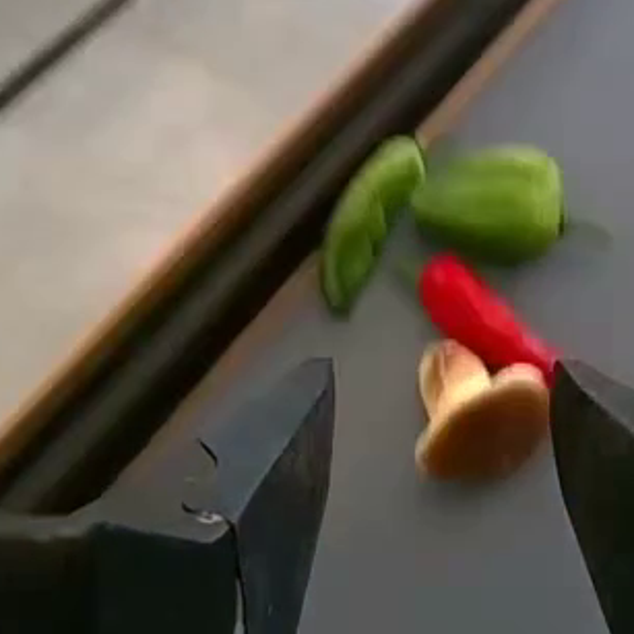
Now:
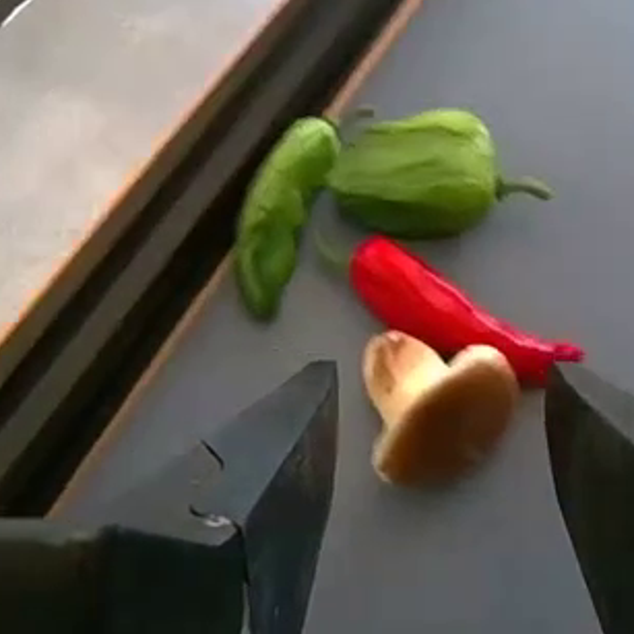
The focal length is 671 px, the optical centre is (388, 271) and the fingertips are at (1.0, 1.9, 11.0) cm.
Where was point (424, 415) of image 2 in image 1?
[463, 421]
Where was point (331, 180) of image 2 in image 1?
[413, 200]
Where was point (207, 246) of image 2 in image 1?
[298, 246]
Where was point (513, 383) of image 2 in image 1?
[545, 399]
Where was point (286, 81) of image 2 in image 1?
[398, 89]
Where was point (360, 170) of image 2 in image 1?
[439, 194]
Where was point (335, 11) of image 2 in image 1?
[457, 21]
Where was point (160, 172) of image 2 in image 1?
[263, 172]
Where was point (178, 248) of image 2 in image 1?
[272, 246]
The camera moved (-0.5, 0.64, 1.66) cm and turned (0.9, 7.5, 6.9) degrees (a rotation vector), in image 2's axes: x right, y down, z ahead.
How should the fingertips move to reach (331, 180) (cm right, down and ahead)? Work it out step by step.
Match in image 1: (413, 200)
Lens distortion: small
With the camera's turn undone = (413, 200) rotated by (-0.9, -7.5, -6.9) degrees = (317, 213)
Disparity in y = 213 - 180 = 33 px
Pixels from centre = 213 - 271 = -58 px
Depth = (focal length × move down - pixels from centre × move ahead) / disparity = (671 × 0.64 - (-58) × 1.66) / 33 = (429.44 - (-96.28)) / 33 = 525.72 / 33 = 15.9 cm
Right of the camera = (x - centre x) × depth / focal length = (331 - 388) × 15.9 / 671 = -1.4 cm
Down from the camera = (y - centre y) × depth / focal length = (180 - 271) × 15.9 / 671 = -2.2 cm
From the fingertips = (right, down, depth) - fingertips = (-1.4, -2.2, 15.9) - (1.0, 1.9, 11.0) = (-2.4, -4.1, 4.9) cm
If I closed now, would that point be between the fingertips? no
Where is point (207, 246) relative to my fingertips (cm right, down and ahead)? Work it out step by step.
Match in image 1: (298, 246)
Lens distortion: small
With the camera's turn undone = (298, 246) rotated by (-0.9, -7.5, -6.9) degrees = (205, 273)
Disparity in y = 273 - 246 = 27 px
Pixels from centre = 273 - 271 = 2 px
Depth = (focal length × move down - pixels from centre × move ahead) / disparity = (671 × 0.64 - 2 × 1.66) / 27 = (429.44 - 3.32) / 27 = 426.12 / 27 = 15.8 cm
Right of the camera = (x - centre x) × depth / focal length = (207 - 388) × 15.8 / 671 = -4.3 cm
Down from the camera = (y - centre y) × depth / focal length = (246 - 271) × 15.8 / 671 = -0.6 cm
From the fingertips = (right, down, depth) - fingertips = (-4.3, -0.6, 15.8) - (1.0, 1.9, 11.0) = (-5.3, -2.5, 4.8) cm
If I closed now, would that point be between the fingertips? no
